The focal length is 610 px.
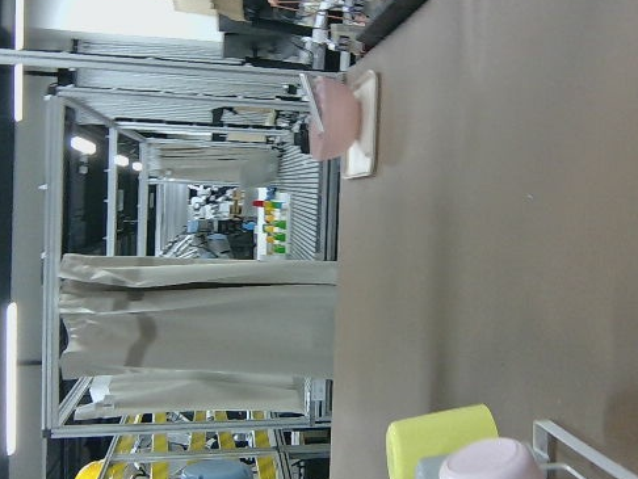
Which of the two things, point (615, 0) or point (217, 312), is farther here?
point (217, 312)

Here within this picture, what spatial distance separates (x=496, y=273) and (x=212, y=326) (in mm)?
1595

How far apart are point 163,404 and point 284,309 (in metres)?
0.631

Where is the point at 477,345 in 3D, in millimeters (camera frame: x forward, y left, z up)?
(729, -190, -127)

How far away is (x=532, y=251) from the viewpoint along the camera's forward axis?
0.602 metres

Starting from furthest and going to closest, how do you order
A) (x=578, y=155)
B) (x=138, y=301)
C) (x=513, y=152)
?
1. (x=138, y=301)
2. (x=513, y=152)
3. (x=578, y=155)

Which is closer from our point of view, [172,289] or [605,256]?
[605,256]

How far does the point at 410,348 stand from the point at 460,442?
0.507m

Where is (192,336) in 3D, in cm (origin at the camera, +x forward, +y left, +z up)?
(214.7, 44.1, -33.8)

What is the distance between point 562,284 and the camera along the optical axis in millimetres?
547

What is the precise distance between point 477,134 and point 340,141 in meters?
0.642

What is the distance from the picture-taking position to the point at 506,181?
2.158 ft

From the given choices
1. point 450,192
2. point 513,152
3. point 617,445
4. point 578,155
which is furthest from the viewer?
point 450,192

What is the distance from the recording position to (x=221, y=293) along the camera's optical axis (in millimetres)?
2123

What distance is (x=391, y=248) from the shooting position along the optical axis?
111.0 cm

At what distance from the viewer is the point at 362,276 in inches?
52.52

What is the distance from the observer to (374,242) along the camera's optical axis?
1.232 meters

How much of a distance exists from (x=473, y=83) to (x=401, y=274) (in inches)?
15.67

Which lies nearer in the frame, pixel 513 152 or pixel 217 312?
pixel 513 152

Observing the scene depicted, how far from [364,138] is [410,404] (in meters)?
0.585

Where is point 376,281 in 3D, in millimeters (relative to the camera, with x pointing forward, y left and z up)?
(1214, -114, -84)

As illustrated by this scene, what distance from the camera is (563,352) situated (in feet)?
1.785

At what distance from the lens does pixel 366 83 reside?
129.6 centimetres
